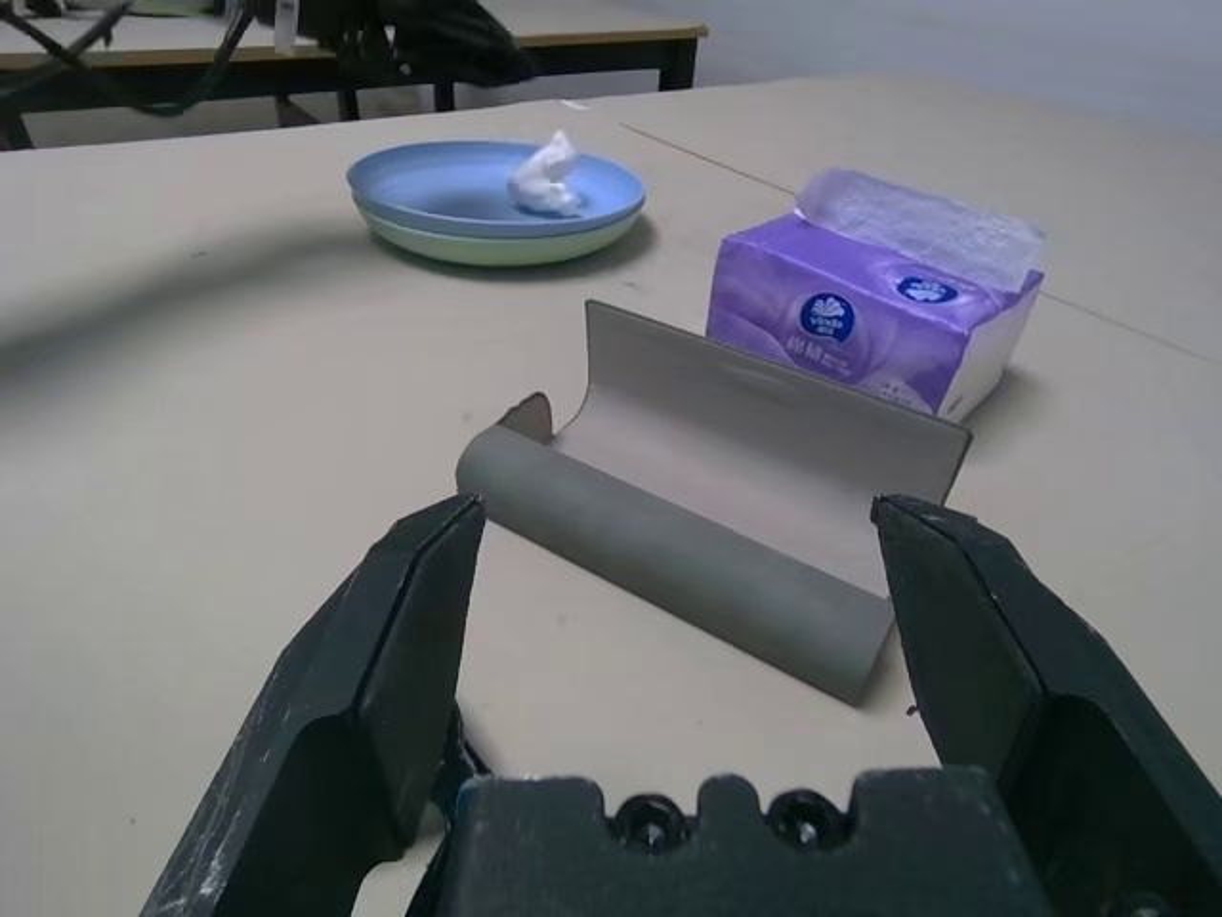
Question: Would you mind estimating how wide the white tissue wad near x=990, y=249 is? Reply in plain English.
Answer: I'd put it at 28 mm.

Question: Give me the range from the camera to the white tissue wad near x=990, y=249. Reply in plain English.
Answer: Estimated at 314 mm.

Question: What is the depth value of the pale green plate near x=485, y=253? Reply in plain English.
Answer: Estimated at 431 mm.

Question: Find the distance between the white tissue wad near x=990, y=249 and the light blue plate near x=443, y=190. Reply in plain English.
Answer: 368 mm or so.

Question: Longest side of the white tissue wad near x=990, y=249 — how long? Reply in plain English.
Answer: 107 mm.

